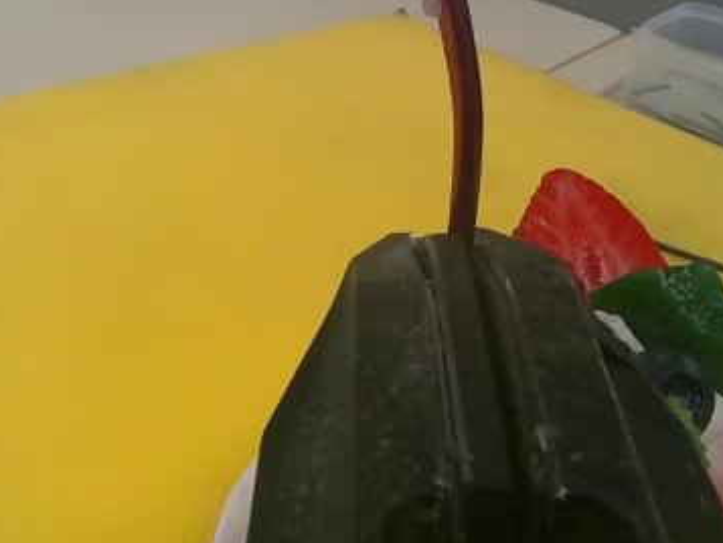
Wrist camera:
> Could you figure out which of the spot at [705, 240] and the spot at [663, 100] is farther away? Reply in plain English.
Comparing how far the spot at [705, 240] and the spot at [663, 100] are from the camera, the farther is the spot at [663, 100].
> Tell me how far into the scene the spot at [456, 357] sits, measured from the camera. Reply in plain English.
The spot at [456, 357] has a depth from the camera of 6.7 cm.
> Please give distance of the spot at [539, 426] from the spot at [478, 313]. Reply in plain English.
Taking depth into account, the spot at [539, 426] and the spot at [478, 313] are 1.5 cm apart.
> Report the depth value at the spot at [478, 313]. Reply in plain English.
The depth of the spot at [478, 313] is 7.3 cm.
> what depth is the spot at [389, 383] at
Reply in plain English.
The z-distance from the camera to the spot at [389, 383] is 6.4 cm.
